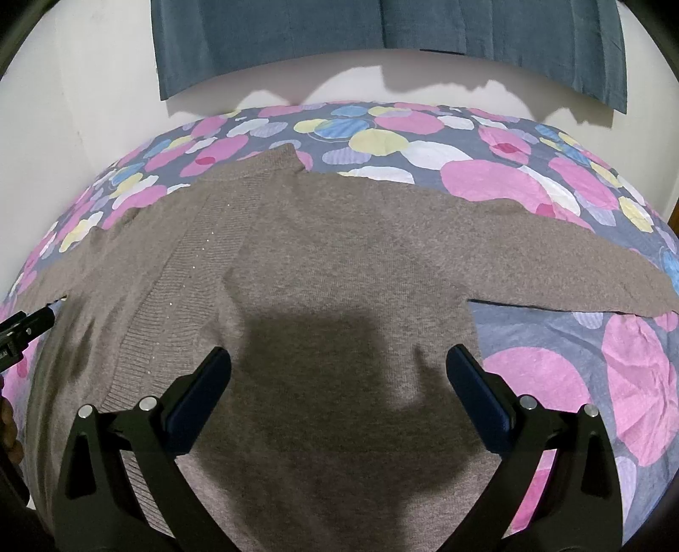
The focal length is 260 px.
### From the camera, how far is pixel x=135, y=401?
12.7 cm.

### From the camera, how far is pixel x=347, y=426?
12.3 cm.

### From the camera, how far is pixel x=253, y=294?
19.3 cm.

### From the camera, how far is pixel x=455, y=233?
22.6 cm.

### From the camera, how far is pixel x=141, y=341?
16.4 cm.

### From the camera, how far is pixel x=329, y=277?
19.9 cm.

